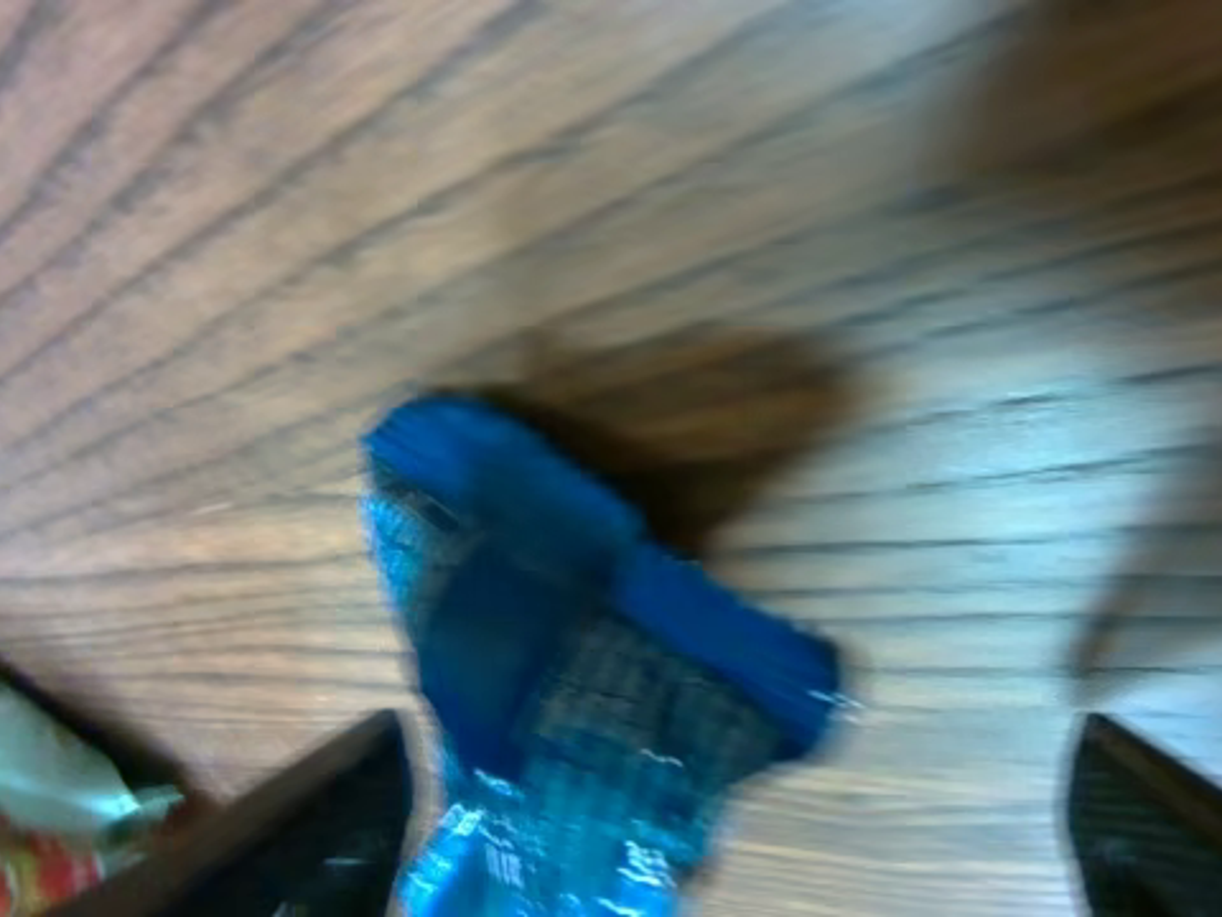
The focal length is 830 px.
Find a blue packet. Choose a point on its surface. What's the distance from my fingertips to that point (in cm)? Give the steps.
Where the fingertips would meet: at (734, 758), depth ~ 9.5 cm
Blue packet: at (622, 689), depth ~ 8.2 cm
Forward = object depth - fingertip depth = 8.2 - 9.5 = -1.3 cm
Right of the fingertips ~ -1.1 cm
Down from the fingertips ~ -1.1 cm
Total distance = sqrt(forward**2 + right**2 + down**2) = sqrt((-1.3)**2 + (-1.1)**2 + (-1.1)**2) = 2.0 cm
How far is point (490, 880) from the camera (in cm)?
8.4
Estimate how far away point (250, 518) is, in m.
0.134
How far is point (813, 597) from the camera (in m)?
0.105
